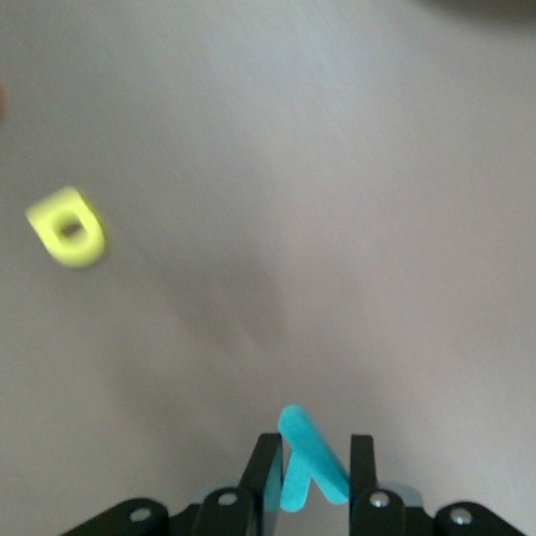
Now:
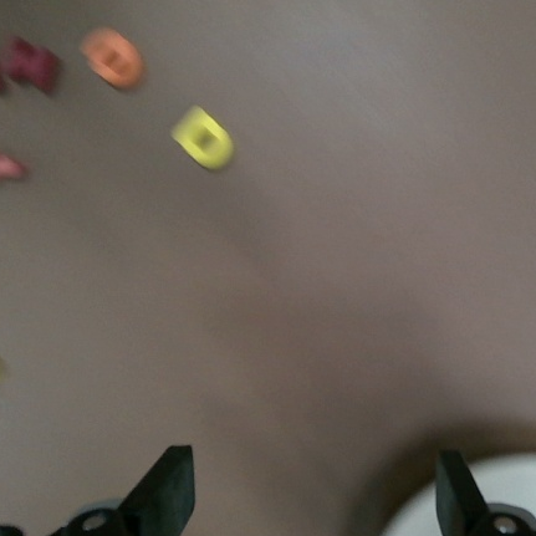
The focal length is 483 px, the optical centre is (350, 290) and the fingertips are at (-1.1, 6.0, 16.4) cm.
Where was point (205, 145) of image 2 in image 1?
[69, 236]
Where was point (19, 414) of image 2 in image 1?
out of view
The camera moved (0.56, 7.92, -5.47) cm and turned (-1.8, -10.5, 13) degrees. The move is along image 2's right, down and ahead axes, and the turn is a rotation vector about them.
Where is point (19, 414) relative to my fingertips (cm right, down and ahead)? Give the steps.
Match in image 1: out of view, so can't triangulate
Depth ≈ 31.1 cm
Right of the camera ≈ -21.6 cm
Down from the camera ≈ 8.1 cm
From the fingertips = (right, down, depth) - fingertips = (-21.6, 8.1, 31.1) - (-1.1, 6.0, 16.4) = (-20.5, 2.1, 14.7) cm
Between the fingers? no
